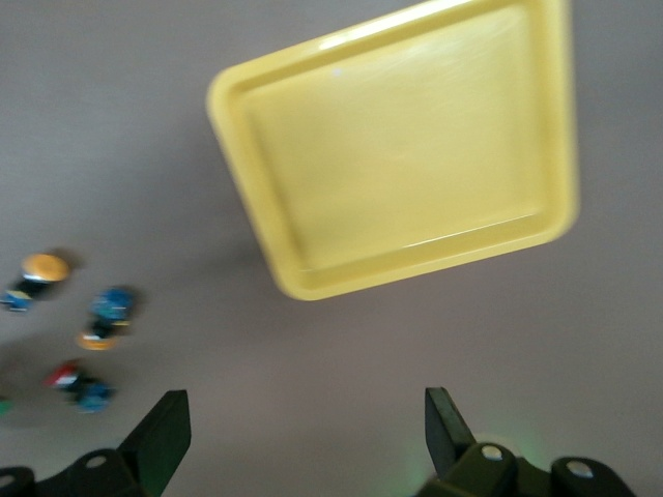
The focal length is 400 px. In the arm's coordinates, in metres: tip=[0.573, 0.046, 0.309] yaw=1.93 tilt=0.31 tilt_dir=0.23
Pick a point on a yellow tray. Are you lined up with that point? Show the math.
Yellow tray: at (405, 154)
Spot straight below the gripper: (331, 188)
Error right in the image: about 0.078 m
Error up in the image: about 0.038 m
Image right, in the arm's axes = (cos(yaw), sin(yaw)) = (cos(1.93), sin(1.93)) = (-0.352, 0.936)
Image up, in the arm's axes = (-sin(yaw), cos(yaw)) = (-0.936, -0.352)
Move = error right * image right + error up * image up = 0.078 * (-0.352, 0.936) + 0.038 * (-0.936, -0.352) = (-0.063, 0.060) m
Goal = tip + move = (0.573, 0.046) + (-0.063, 0.060) = (0.510, 0.106) m
Length of the move = sqrt((-0.063)^2 + 0.060^2) = 0.087 m
Lined up (within 0.02 m)? 0.087 >= 0.02, so no
